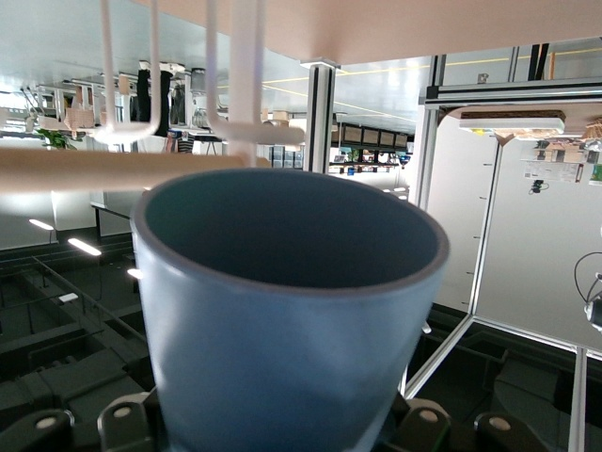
Q: Along the viewing direction, how far away is point (362, 190)? (in cm) Digits only.
A: 12.2
Q: What's the depth of point (367, 47) in this frame? (in cm) Digits only.
A: 55.3
Q: Check whether the distance from the camera to point (504, 420) is below 4.1 cm. Yes or no?
A: no
Q: Tell me how far into the scene point (371, 410) sits, measured from the camera. (in cm) Digits only.
A: 9.1
Q: Work out how far point (442, 43) is from the camera's viewpoint. (in cm) Digits only.
A: 51.3
Q: How far from the camera would you say point (10, 164) is? (in cm) Digits only.
A: 9.8
